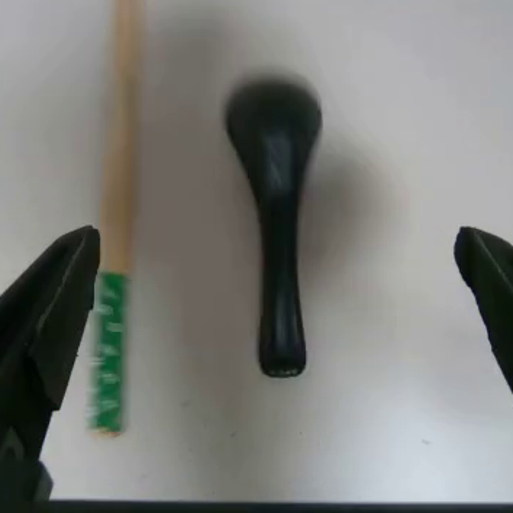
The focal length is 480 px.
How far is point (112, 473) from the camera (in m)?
0.224
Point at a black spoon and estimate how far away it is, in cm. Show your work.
Position in the image: (271, 112)
Opposite edges: (273, 80), (273, 376)
Apparent size = 376 - 80 = 296 px
Physical size ≈ 14.3 cm
Distance from the camera = focal length * physical size / apparent size = 480 * 14.3 / 296 = 23.2 cm
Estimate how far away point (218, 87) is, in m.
0.243
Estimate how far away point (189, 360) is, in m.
0.230
